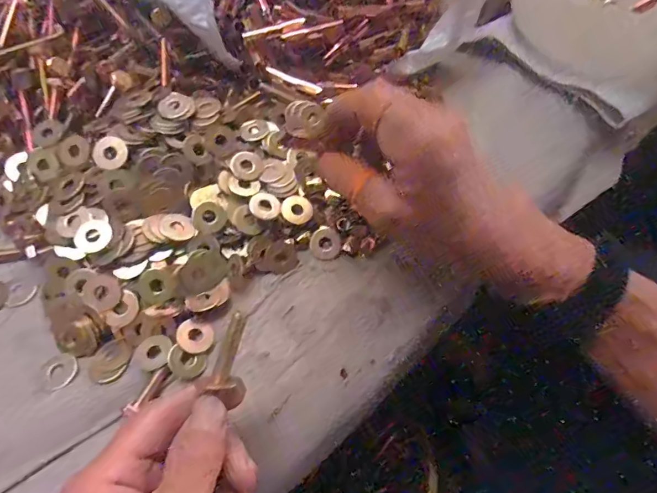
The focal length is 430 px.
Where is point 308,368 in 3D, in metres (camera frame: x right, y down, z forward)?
(-0.012, 0.071, 0.252)

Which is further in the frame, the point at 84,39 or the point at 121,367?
the point at 84,39

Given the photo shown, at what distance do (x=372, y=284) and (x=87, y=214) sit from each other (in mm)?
178

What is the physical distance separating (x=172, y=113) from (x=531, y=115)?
0.275 metres

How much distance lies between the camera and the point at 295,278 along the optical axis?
28.1cm

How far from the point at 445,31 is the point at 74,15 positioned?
27.4 cm

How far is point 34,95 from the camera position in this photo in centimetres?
30.2

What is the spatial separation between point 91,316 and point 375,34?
0.277 meters

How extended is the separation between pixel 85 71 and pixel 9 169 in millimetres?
85

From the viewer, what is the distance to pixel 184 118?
0.288 m

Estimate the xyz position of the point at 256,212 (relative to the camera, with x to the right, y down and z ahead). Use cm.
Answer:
(-4.6, -2.2, 27.9)

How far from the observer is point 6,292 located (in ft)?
0.875

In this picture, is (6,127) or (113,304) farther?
(6,127)

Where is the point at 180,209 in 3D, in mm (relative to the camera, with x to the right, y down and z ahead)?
(-93, -23, 272)

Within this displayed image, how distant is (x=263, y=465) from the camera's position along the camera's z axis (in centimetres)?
22.8

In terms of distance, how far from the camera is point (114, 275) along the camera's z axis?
25.2 cm

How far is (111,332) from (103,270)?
3.7 centimetres

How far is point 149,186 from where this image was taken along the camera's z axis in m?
0.265

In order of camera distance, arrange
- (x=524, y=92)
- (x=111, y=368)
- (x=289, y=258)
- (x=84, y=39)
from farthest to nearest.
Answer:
1. (x=524, y=92)
2. (x=84, y=39)
3. (x=289, y=258)
4. (x=111, y=368)

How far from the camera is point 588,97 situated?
329 mm

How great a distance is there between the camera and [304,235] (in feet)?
0.955

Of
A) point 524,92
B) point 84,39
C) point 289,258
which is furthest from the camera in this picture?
point 524,92

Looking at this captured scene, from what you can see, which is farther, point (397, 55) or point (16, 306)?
point (397, 55)
